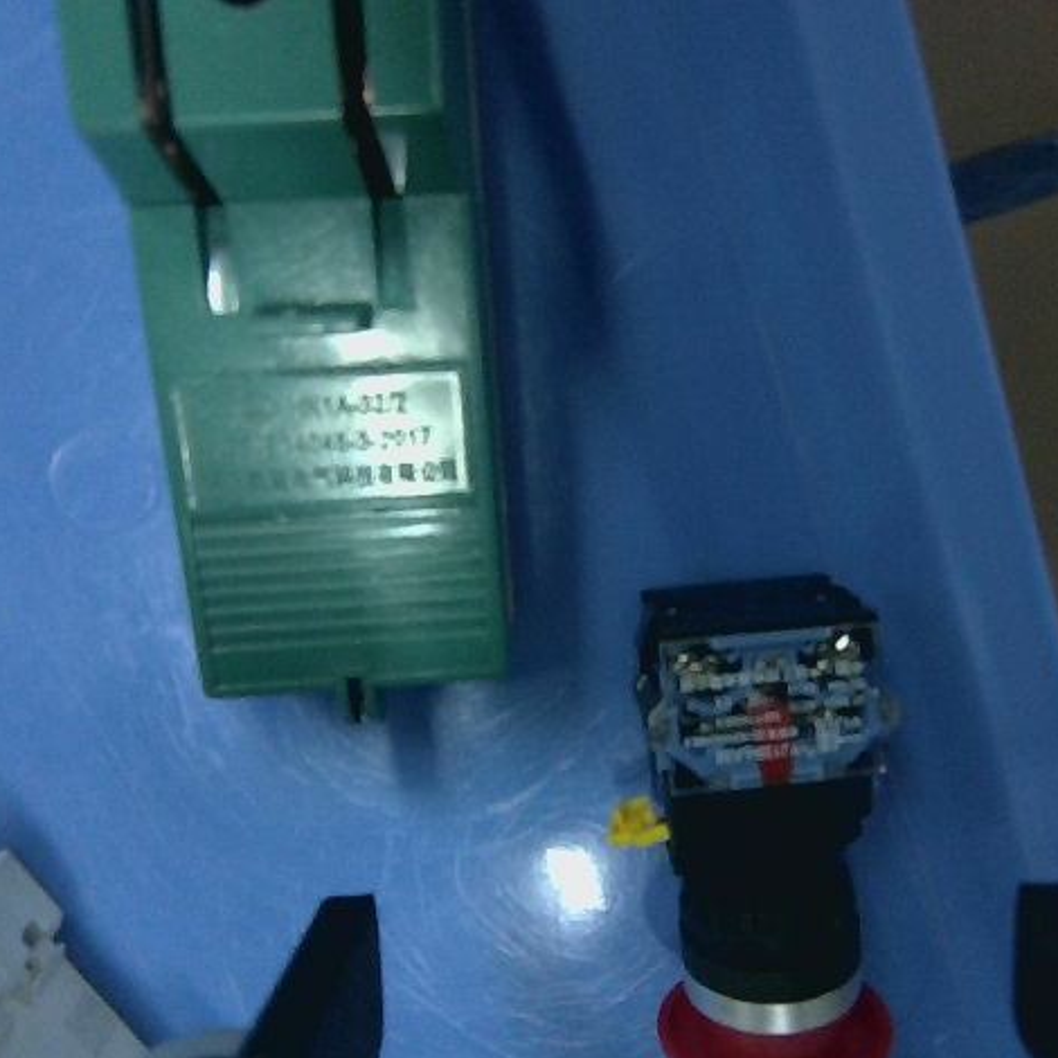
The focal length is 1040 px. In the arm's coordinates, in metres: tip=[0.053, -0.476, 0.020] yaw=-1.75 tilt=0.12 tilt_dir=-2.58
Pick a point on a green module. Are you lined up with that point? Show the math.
Green module: pixel (282, 140)
Going straight down, the gripper lands at: (683, 896)
Gap right in the image ≈ -0.047 m
Gap up in the image ≈ 0.110 m
Image right, in the arm's axes = (cos(yaw), sin(yaw)) = (cos(-1.75), sin(-1.75)) = (-0.178, -0.984)
Image up, in the arm's axes = (-sin(yaw), cos(yaw)) = (0.984, -0.178)
Move = gap right × image right + gap up × image up = -0.047 × (-0.178, -0.984) + 0.110 × (0.984, -0.178) = (0.117, 0.027) m
Goal = tip + move = (0.053, -0.476) + (0.117, 0.027) = (0.170, -0.449) m
Distance to move = √(0.117² + 0.027²) = 0.120 m
Lined up (within 0.02 m)? 0.120 ≥ 0.02, so no
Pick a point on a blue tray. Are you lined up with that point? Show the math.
Blue tray: pixel (752, 388)
Going straight down, the gripper lands at: (683, 896)
Gap right in the image ≈ 0.015 m
Gap up in the image ≈ 0.078 m
Image right, in the arm's axes = (cos(yaw), sin(yaw)) = (cos(-1.75), sin(-1.75)) = (-0.178, -0.984)
Image up, in the arm's axes = (-sin(yaw), cos(yaw)) = (0.984, -0.178)
Move = gap right × image right + gap up × image up = 0.015 × (-0.178, -0.984) + 0.078 × (0.984, -0.178) = (0.074, -0.029) m
Goal = tip + move = (0.053, -0.476) + (0.074, -0.029) = (0.127, -0.505) m
Distance to move = √(0.074² + (-0.029)²) = 0.079 m
Lined up (within 0.02 m)? 0.079 ≥ 0.02, so no
